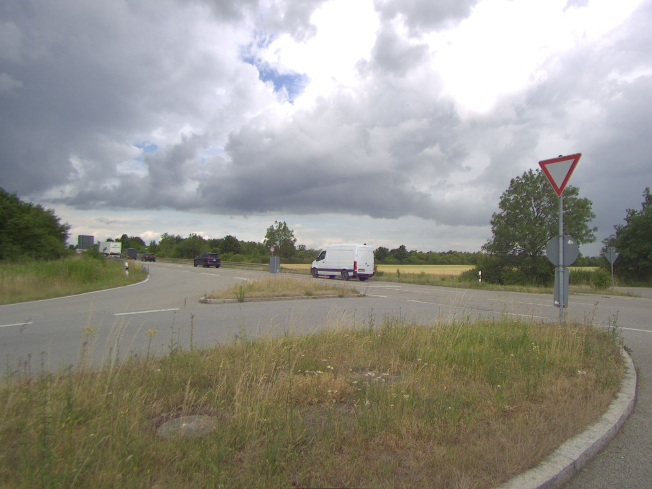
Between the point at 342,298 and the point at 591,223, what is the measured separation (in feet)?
79.7

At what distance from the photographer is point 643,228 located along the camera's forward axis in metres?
36.8

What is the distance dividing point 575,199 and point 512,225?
5072mm

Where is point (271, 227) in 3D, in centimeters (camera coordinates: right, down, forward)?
(-778, -236, 5725)

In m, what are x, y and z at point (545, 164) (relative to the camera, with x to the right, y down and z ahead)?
(4.34, -1.51, 7.87)

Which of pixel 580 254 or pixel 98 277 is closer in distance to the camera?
pixel 98 277

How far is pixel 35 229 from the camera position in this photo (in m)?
32.8

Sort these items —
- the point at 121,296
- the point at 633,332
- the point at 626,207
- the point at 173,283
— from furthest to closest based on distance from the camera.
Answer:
1. the point at 626,207
2. the point at 173,283
3. the point at 121,296
4. the point at 633,332

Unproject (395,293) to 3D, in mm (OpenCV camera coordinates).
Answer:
(2643, 1793, 15281)

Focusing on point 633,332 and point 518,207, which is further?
point 518,207

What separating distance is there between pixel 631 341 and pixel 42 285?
1977cm

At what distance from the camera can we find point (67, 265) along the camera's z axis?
64.1 feet

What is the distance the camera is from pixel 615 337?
653 centimetres

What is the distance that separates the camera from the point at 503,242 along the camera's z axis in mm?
29718

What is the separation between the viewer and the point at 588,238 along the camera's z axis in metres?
28.7

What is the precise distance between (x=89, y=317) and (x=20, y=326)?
4.08ft

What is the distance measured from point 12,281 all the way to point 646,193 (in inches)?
1878

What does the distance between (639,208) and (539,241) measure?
56.0ft

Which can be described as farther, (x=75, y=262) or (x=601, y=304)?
(x=75, y=262)

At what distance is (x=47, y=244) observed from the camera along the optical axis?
32.6 m

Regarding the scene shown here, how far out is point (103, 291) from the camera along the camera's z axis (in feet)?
48.3

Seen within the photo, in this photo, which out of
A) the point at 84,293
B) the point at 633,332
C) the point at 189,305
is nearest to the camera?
the point at 633,332

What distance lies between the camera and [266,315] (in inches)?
365
